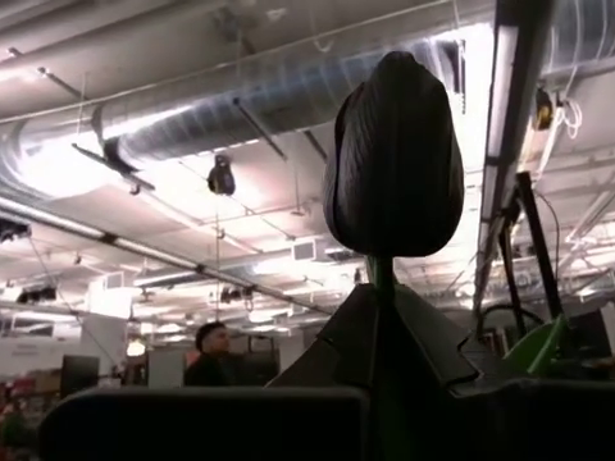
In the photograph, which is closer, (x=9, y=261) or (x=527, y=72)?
(x=527, y=72)

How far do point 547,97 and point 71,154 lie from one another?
3245mm

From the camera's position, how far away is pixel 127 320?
5196 millimetres

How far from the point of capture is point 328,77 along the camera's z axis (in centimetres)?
221.6

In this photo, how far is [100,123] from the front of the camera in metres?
2.819

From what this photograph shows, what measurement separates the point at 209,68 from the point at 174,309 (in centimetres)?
362.5

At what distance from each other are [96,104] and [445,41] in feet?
7.385

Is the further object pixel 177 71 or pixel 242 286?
pixel 242 286

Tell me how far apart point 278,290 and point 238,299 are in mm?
537

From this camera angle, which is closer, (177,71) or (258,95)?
(258,95)

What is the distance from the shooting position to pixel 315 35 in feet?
7.686

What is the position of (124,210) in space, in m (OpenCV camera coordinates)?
(-1.845, -0.201, 4.401)

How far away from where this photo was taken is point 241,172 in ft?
12.697

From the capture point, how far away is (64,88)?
2.865 metres

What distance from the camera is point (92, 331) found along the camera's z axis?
16.197 feet

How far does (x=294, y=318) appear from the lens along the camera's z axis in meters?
5.622

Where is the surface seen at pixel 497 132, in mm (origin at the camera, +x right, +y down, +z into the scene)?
(1003, -517, 2100)
